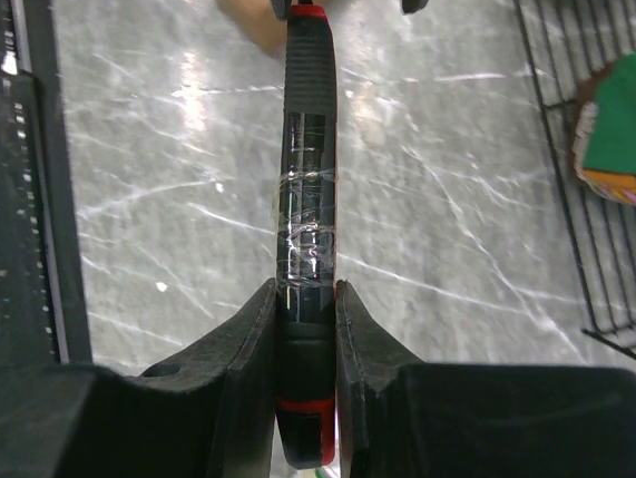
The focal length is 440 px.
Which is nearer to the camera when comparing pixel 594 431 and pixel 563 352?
pixel 594 431

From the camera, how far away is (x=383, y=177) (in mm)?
393

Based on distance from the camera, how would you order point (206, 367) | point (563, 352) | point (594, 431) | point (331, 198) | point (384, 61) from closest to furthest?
point (594, 431)
point (206, 367)
point (331, 198)
point (384, 61)
point (563, 352)

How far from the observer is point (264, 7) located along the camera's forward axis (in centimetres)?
30.4

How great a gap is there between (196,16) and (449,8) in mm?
221

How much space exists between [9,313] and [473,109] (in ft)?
1.526

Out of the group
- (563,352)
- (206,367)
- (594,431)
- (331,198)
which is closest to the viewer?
(594,431)

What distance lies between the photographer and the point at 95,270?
405 mm

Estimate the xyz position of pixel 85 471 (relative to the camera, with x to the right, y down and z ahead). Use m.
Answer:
(-0.017, 0.017, 0.031)

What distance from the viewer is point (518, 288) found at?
1.325 ft

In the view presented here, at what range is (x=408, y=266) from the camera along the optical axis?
1.320 ft

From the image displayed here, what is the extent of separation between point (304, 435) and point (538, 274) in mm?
351

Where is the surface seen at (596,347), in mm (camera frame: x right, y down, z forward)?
(265, 103, 410)

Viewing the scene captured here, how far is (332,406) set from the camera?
0.406 ft

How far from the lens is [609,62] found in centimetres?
34.1

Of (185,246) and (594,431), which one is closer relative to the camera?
(594,431)

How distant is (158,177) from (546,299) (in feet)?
1.228

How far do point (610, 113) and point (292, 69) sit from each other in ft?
0.958

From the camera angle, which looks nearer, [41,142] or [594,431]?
[594,431]

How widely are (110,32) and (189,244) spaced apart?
0.198 meters

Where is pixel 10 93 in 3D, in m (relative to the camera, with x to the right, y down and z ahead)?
(-0.274, -0.130, 0.388)

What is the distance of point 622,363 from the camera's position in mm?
411

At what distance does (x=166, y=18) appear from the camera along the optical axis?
0.380m
